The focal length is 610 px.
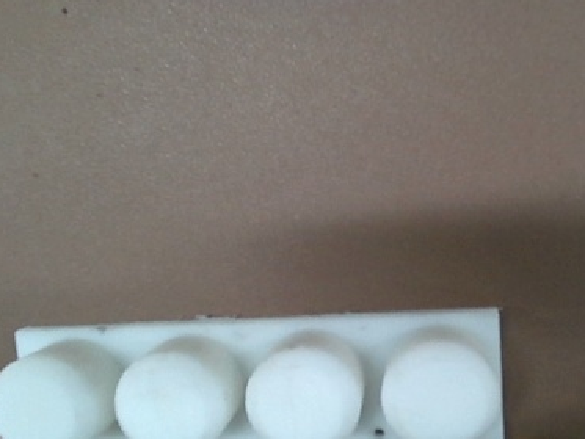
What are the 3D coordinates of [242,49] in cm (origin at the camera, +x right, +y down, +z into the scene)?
(-1.2, -4.2, 15.7)

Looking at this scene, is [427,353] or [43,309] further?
[43,309]

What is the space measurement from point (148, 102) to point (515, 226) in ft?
0.32

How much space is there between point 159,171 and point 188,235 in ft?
0.06

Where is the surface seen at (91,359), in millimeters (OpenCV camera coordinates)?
(-49, 35, 156)

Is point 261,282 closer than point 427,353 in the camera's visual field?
No

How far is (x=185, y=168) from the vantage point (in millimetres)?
162

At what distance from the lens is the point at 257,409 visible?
0.14 metres

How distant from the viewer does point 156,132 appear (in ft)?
0.53

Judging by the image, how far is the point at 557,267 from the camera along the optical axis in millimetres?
144

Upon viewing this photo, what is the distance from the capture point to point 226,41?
158 mm

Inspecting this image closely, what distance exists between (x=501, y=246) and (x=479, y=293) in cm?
1.3

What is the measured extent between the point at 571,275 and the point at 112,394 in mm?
118

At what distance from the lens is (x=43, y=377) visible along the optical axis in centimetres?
14.7

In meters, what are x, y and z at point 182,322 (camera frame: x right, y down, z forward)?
(-0.028, 0.027, 0.162)

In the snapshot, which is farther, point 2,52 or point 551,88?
point 2,52

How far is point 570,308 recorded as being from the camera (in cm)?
14.4

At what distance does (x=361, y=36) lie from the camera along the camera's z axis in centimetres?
15.1

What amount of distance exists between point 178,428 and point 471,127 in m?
0.10

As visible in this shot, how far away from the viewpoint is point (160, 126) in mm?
162

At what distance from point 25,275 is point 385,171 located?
101mm
